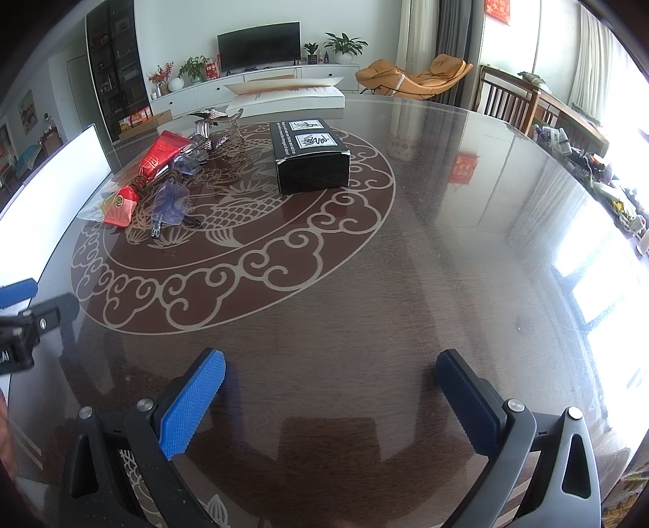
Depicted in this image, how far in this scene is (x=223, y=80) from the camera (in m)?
1.860

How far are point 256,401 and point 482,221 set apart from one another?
8.13 inches

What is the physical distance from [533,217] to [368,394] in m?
0.241

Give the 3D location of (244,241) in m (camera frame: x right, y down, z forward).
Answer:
(-0.056, -0.025, 0.161)

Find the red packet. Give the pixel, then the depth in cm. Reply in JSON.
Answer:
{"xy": [156, 163], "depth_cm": 18.8}

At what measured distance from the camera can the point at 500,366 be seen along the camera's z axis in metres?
0.107

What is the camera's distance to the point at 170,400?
63 millimetres

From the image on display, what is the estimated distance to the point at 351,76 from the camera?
2.014 m

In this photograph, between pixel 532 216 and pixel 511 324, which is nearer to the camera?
pixel 511 324

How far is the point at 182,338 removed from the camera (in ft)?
0.387

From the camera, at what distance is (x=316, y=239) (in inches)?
6.32

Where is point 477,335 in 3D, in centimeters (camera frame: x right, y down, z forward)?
(8.3, 3.2, 11.9)

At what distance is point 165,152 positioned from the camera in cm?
19.3

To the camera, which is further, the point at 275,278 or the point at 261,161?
the point at 261,161

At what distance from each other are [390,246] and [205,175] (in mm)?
198

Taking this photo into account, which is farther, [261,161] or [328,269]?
[261,161]

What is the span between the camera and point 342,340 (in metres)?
0.120

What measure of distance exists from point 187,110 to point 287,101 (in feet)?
9.261
